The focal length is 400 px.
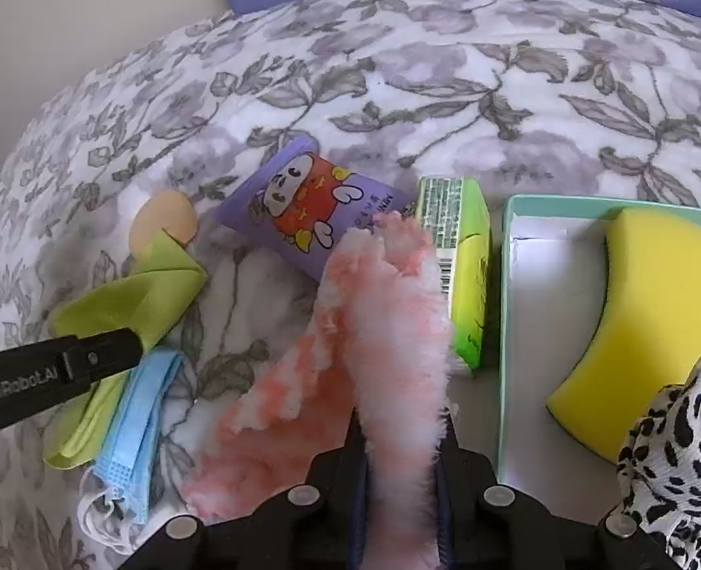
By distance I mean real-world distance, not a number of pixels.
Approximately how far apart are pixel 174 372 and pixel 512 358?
0.162m

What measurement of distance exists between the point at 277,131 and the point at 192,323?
0.134 metres

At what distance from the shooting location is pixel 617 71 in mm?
199

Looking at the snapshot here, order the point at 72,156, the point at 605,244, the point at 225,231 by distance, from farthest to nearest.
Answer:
the point at 72,156 > the point at 225,231 > the point at 605,244

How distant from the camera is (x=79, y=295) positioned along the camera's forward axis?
24.7cm

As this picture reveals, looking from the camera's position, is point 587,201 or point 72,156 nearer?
point 587,201

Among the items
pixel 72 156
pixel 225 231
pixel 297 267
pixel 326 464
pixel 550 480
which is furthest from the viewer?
pixel 72 156

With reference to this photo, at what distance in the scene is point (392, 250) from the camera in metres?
0.117

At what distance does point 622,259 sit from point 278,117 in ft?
0.728

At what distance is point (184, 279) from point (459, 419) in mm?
149

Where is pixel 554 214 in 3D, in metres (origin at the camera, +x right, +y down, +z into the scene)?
(0.083, -0.030, 0.148)

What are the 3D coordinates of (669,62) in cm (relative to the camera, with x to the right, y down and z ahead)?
(22.7, -17.4, 19.2)

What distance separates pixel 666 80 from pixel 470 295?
9.22 inches

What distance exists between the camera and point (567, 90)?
20.1 cm

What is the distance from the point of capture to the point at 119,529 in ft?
0.542

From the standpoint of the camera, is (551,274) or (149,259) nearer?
(551,274)

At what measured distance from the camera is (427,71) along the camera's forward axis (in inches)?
9.03

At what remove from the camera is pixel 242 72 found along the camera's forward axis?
304mm

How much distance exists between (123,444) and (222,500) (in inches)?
2.60

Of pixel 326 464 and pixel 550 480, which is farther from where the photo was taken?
pixel 550 480

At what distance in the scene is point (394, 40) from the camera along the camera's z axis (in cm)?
26.5

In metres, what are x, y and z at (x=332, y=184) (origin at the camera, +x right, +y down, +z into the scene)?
(-0.008, -0.044, 0.174)

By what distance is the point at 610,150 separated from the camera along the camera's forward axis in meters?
0.177
